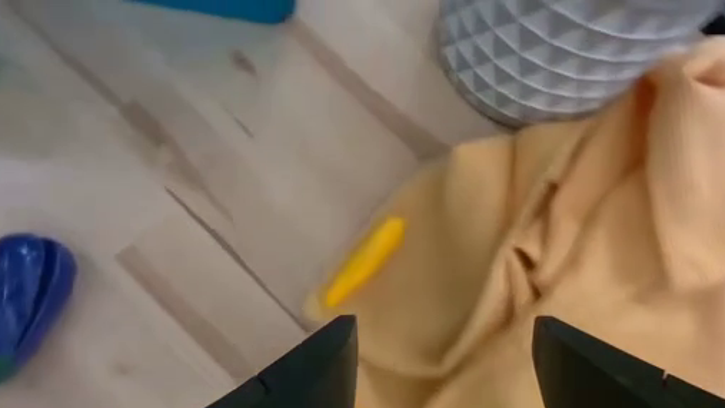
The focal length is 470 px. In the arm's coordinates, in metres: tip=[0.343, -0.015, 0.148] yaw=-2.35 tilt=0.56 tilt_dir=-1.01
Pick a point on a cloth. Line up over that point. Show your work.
Cloth: at (588, 272)
Spot straight below the gripper: (395, 343)
Gap right in the picture ≈ 0.105 m
Gap up in the picture ≈ 0.039 m
Picture right, in the arm's axes = (cos(yaw), sin(yaw)) = (cos(-2.35), sin(-2.35)) = (-0.703, -0.711)
Picture up, in the arm's axes = (-sin(yaw), cos(yaw)) = (0.711, -0.703)
Move = gap right × picture right + gap up × picture up = 0.105 × (-0.703, -0.711) + 0.039 × (0.711, -0.703) = (-0.046, -0.102) m
Target = tip + move = (0.343, -0.015) + (-0.046, -0.102) = (0.297, -0.117) m
Distance to move = √((-0.046)² + (-0.102)²) = 0.112 m
Lined up before moving (within 0.02 m)? 0.112 ≥ 0.02, so no
